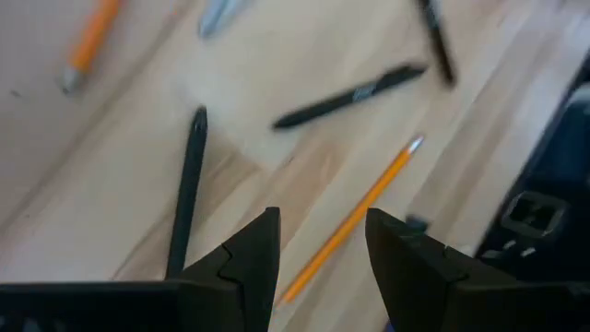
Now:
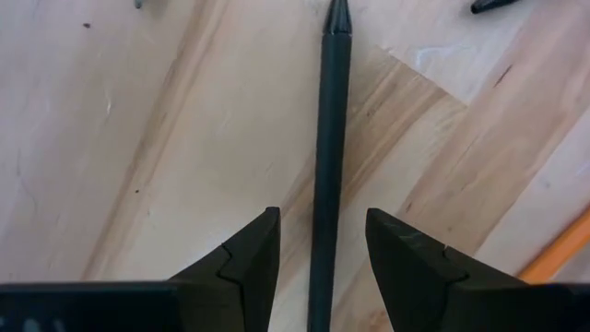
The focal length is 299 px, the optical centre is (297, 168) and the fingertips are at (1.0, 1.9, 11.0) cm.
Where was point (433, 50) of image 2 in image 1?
[254, 144]
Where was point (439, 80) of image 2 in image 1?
[256, 160]
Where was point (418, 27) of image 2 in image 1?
[246, 131]
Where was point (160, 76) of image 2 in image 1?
[70, 137]
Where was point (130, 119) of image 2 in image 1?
[35, 163]
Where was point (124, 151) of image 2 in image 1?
[24, 186]
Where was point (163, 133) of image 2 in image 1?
[62, 176]
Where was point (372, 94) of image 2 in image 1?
[217, 164]
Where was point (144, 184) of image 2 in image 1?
[35, 213]
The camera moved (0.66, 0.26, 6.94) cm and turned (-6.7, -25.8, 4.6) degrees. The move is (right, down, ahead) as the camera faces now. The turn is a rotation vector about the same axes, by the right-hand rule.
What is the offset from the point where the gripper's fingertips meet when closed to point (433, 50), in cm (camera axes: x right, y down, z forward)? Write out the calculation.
Same point in image 1: (254, 144)
Lens distortion: small
Without the rotation = (254, 144) rotated by (6.7, 25.8, -4.6) degrees = (389, 104)
Parallax in y = 104 - 50 = 54 px
Pixels from centre = 104 - 168 = -64 px
Depth = (focal length * move down - pixels from centre * move ahead) / parallax = (299 * 0.26 - (-64) * 6.94) / 54 = (77.74 - (-444.16)) / 54 = 521.9 / 54 = 9.7 cm
Right of the camera = (x - centre x) * depth / focal length = (433 - 297) * 9.7 / 299 = 4.4 cm
Down from the camera = (y - centre y) * depth / focal length = (50 - 168) * 9.7 / 299 = -3.8 cm
Offset = (right, down, depth) - fingertips = (4.4, -3.8, 9.7) - (1.0, 1.9, 11.0) = (3.4, -5.7, -1.3) cm
Would closing now pinch that exact spot? no
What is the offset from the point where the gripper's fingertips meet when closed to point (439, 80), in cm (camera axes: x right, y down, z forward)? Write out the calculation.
Same point in image 1: (256, 160)
Lens distortion: small
Without the rotation = (256, 160) rotated by (6.7, 25.8, -4.6) degrees = (392, 121)
Parallax in x = 392 - 439 = -47 px
Pixels from centre = 392 - 297 = 95 px
Depth = (focal length * move right - pixels from centre * move ahead) / parallax = (299 * 0.66 - 95 * 6.94) / (-47) = (197.34 - 659.3) / (-47) = -461.96 / (-47) = 9.8 cm
Right of the camera = (x - centre x) * depth / focal length = (439 - 297) * 9.8 / 299 = 4.7 cm
Down from the camera = (y - centre y) * depth / focal length = (80 - 168) * 9.8 / 299 = -2.9 cm
Offset = (right, down, depth) - fingertips = (4.7, -2.9, 9.8) - (1.0, 1.9, 11.0) = (3.7, -4.8, -1.2) cm
Would closing now pinch that exact spot? no
